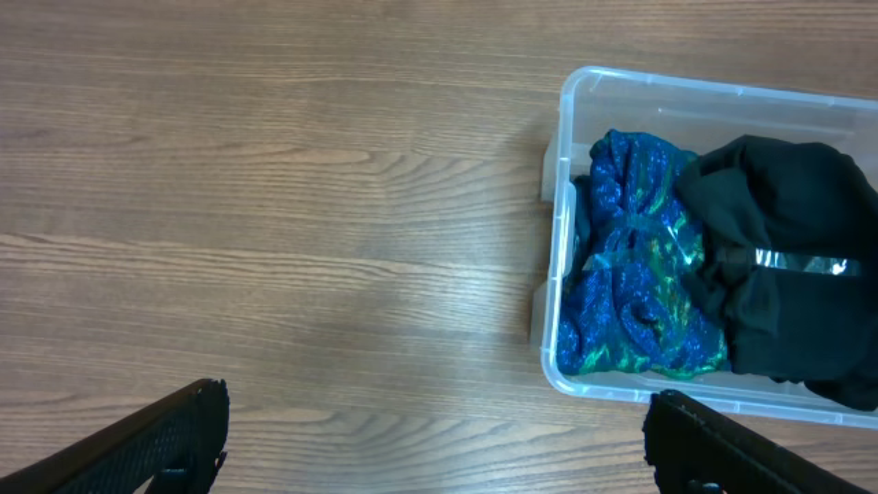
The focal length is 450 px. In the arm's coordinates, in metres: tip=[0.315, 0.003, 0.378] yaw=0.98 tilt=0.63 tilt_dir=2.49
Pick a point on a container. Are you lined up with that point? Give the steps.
Container: at (700, 114)
Where the gripper would land, going straight down: (423, 341)
Gap right in the image ≈ 0.260 m
Gap up in the image ≈ 0.218 m
Image right, in the arm's axes = (cos(yaw), sin(yaw)) = (cos(0.98), sin(0.98)) = (0.557, 0.830)
Image up, in the arm's axes = (-sin(yaw), cos(yaw)) = (-0.830, 0.557)
Move = gap right × image right + gap up × image up = 0.260 × (0.557, 0.830) + 0.218 × (-0.830, 0.557) = (-0.036, 0.337) m
Goal = tip + move = (0.315, 0.003) + (-0.036, 0.337) = (0.279, 0.340) m
Distance to move = √((-0.036)² + 0.337²) = 0.339 m
Lined up (within 0.02 m)? 0.339 ≥ 0.02, so no
